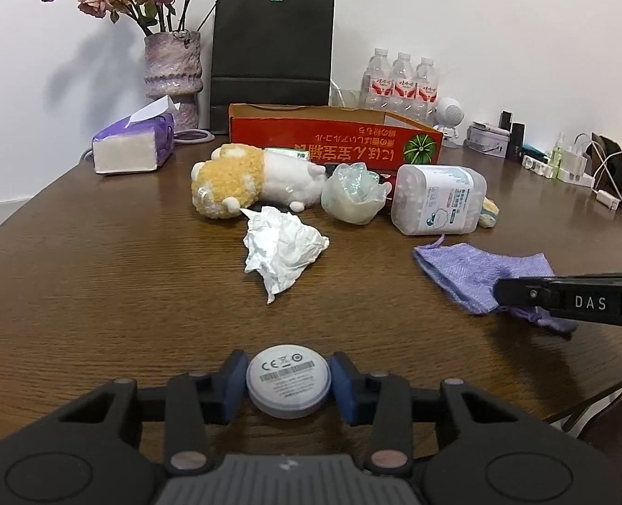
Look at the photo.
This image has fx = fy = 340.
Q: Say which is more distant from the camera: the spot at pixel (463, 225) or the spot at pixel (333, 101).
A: The spot at pixel (333, 101)
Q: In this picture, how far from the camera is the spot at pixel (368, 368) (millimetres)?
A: ~176 mm
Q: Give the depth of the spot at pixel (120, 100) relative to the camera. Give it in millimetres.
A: ~721 mm
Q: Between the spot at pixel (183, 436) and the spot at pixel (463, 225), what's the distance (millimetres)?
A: ~320 mm
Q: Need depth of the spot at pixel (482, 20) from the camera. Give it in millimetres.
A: ~728 mm
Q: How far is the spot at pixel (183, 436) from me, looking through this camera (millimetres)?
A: ~63 mm
